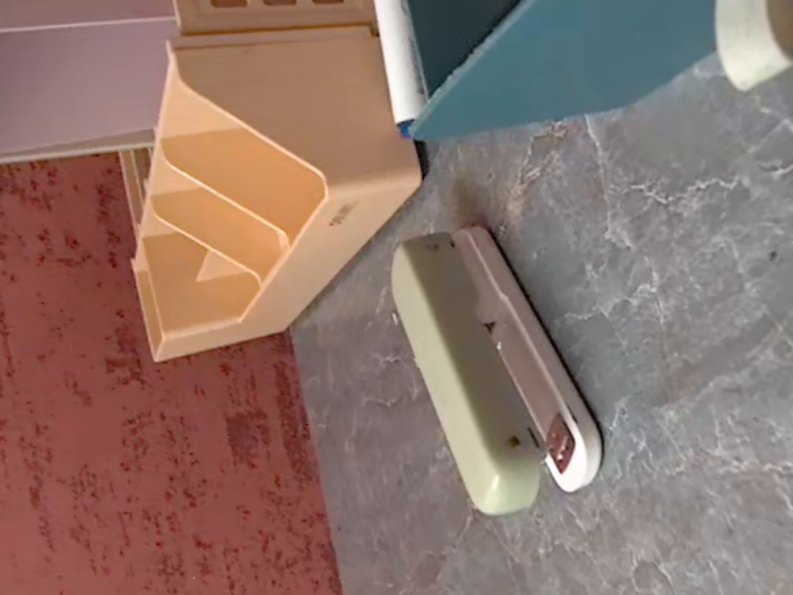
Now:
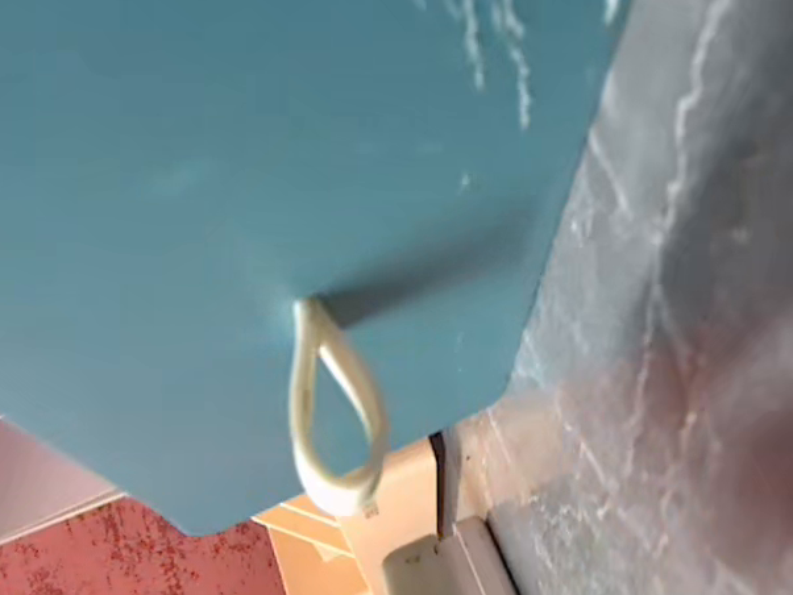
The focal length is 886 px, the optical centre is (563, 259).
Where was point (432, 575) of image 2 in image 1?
[448, 261]
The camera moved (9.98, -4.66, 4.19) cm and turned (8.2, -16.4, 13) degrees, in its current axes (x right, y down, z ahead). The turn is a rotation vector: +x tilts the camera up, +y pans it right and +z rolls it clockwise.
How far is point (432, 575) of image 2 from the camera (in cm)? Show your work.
Match in image 1: (448, 261)
Lens distortion: small, but non-square pixels can throw off triangulation
Depth ≈ 28.0 cm
